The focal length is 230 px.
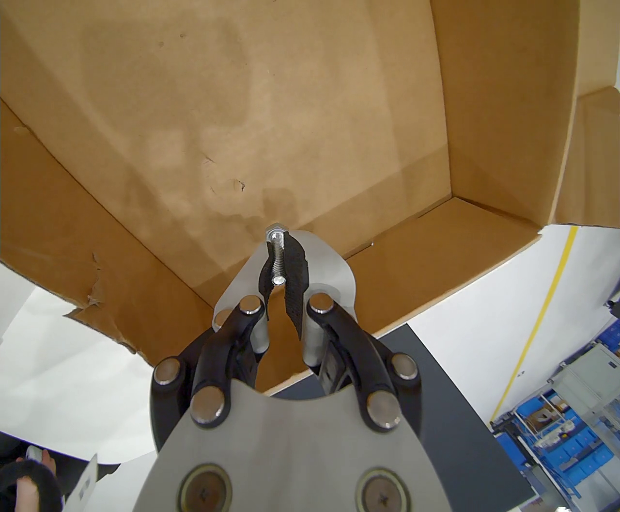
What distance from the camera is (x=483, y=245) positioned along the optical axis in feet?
0.446

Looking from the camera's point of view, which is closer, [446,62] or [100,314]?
[100,314]

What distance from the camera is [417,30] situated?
111 mm

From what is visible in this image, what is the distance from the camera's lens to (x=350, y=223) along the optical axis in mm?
164

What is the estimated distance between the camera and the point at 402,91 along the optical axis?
0.413ft

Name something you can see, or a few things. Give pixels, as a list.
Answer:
- bolt [276, 259]

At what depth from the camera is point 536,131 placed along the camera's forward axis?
0.099 metres

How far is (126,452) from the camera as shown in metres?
0.272

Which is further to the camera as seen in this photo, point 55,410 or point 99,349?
point 55,410

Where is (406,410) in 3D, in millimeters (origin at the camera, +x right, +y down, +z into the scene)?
(30, 43, 60)

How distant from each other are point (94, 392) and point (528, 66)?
1.220 ft

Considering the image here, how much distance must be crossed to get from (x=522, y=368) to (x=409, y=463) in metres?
4.513

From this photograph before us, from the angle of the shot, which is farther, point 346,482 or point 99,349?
point 99,349

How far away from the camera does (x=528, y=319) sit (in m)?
2.063

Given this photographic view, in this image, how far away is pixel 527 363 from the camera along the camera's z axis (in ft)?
9.417

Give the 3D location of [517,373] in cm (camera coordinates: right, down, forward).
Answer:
(315.5, 173.9, 299.5)

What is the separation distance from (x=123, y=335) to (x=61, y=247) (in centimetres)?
4.3

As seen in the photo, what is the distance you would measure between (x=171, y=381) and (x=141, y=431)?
0.281m
